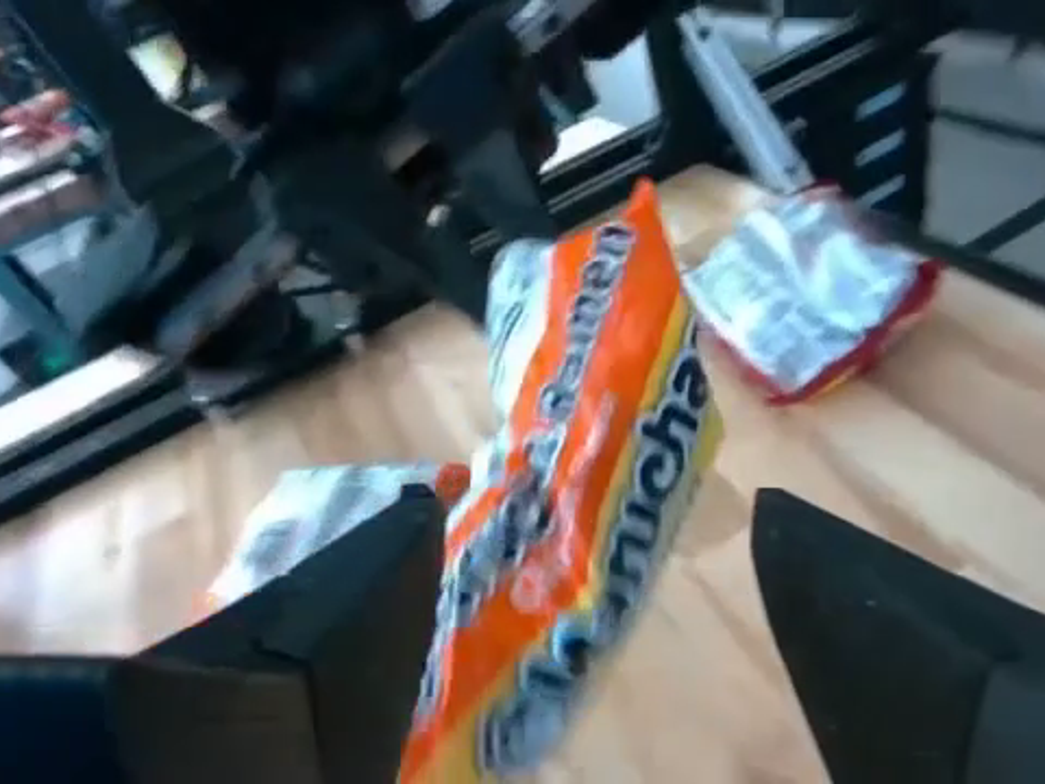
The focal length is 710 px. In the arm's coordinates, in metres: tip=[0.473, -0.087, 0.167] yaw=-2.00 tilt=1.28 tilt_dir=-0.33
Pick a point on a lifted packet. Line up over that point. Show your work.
Lifted packet: at (573, 467)
Where the gripper would land: (635, 585)
Gap right in the image ≈ -0.006 m
Gap up in the image ≈ 0.015 m
Image right, in the arm's axes = (cos(yaw), sin(yaw)) = (cos(-2.00), sin(-2.00)) = (-0.416, -0.909)
Image up, in the arm's axes = (-sin(yaw), cos(yaw)) = (0.909, -0.416)
Move = gap right × image right + gap up × image up = -0.006 × (-0.416, -0.909) + 0.015 × (0.909, -0.416) = (0.016, -0.001) m
New position = tip + move = (0.473, -0.087) + (0.016, -0.001) = (0.489, -0.088) m
Length of the move = √(0.016² + (-0.001)²) = 0.016 m
Lined up to begin with (within 0.02 m)? 0.016 < 0.02, so yes
